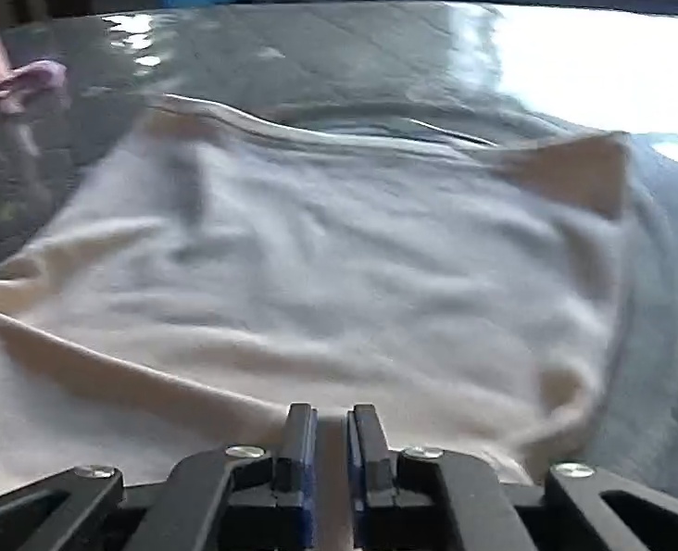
**In this image, is pixel (386, 372) over 200 mm away from the camera?**
Yes.

**Where in the image can you see the garment?**
(327, 281)

